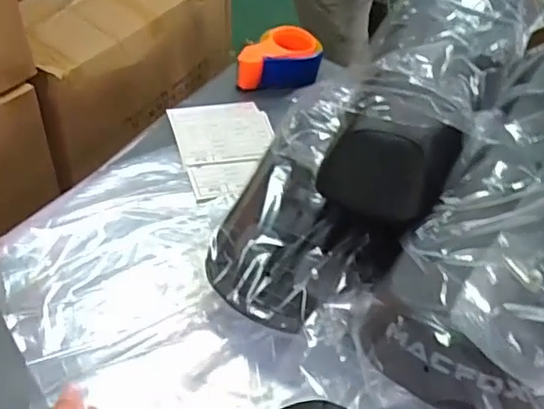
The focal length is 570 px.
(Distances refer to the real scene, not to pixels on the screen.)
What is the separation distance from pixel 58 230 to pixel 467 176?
0.48 metres

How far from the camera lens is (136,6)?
1.51 metres

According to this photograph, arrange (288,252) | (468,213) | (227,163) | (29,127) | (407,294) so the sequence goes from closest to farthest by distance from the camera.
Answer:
(407,294), (468,213), (288,252), (227,163), (29,127)

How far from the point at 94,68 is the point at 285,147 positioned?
0.88m

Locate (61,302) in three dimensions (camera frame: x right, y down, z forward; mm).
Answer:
(-232, 108, 624)

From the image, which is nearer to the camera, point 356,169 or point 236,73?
point 356,169

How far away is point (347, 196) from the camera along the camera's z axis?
0.57 meters

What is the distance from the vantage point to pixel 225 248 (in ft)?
2.04

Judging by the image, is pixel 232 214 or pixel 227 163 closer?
pixel 232 214

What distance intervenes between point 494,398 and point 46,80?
1.19 meters

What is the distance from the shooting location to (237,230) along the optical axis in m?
0.63

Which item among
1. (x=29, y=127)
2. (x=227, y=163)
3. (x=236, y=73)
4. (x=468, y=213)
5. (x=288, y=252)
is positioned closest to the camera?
(x=468, y=213)

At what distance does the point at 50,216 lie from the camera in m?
0.71

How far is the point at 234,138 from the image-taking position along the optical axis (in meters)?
0.82

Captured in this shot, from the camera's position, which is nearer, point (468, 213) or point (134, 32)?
point (468, 213)

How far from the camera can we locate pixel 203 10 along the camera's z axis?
5.428ft

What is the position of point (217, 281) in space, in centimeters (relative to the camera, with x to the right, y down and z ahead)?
(-5.8, 8.2, 60.7)

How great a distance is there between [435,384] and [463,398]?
0.072ft

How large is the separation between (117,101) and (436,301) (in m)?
1.22

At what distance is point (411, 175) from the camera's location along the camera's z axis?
1.823 feet

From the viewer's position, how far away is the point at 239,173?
78.5 cm

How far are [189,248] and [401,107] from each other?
11.70 inches

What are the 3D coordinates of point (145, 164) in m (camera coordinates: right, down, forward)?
(-0.174, -0.054, 0.783)
